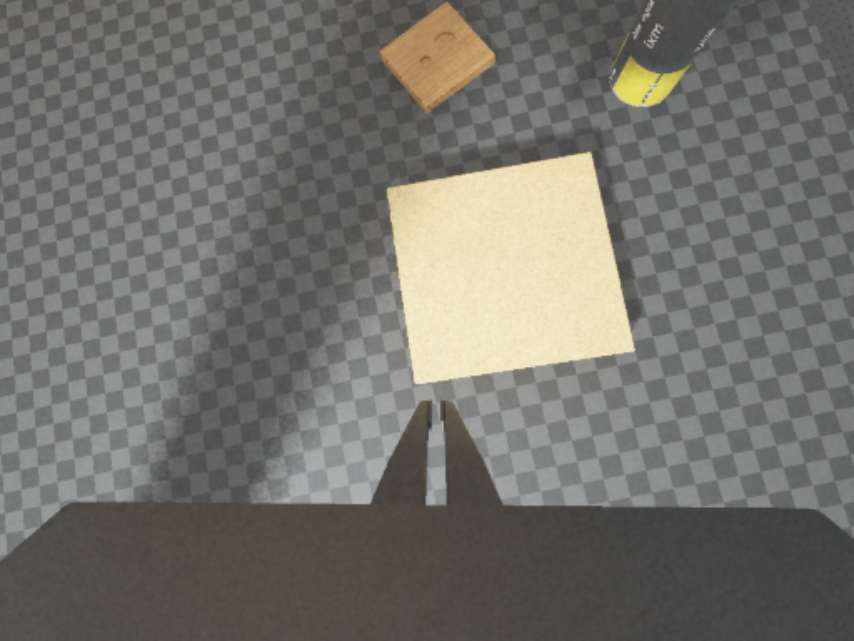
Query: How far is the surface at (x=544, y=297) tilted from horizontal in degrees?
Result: ~0 deg
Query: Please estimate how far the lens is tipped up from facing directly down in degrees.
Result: ~9 deg
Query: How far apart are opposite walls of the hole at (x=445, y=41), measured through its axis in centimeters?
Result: ~2.0 cm
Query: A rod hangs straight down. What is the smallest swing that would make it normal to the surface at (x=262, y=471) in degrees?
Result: ~0 deg
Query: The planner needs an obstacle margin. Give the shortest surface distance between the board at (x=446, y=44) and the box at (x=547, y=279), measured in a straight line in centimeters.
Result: ~7.7 cm
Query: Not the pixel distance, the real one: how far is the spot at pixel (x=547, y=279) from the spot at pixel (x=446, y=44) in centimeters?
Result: ~23.5 cm
